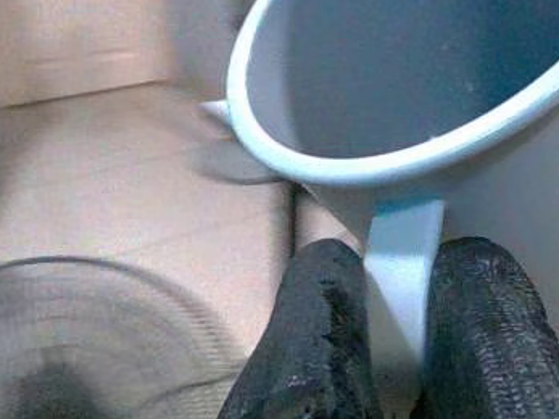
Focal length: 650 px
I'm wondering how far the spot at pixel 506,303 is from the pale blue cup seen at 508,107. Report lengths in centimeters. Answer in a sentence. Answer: In the real scene, the pale blue cup seen at 508,107 and the spot at pixel 506,303 are separated by 2.7 centimeters, point to point.
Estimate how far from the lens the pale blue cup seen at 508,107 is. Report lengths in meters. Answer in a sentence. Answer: The distance between the lens and the pale blue cup seen at 508,107 is 0.083 meters.
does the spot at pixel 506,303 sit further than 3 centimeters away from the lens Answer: Yes
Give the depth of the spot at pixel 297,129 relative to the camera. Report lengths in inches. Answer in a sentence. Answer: From where the picture was taken, the spot at pixel 297,129 is about 5.4 inches away.
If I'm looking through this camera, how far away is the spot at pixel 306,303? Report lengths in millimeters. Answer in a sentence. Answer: The distance between the lens and the spot at pixel 306,303 is 77 millimeters.
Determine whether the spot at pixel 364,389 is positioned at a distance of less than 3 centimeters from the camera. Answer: No
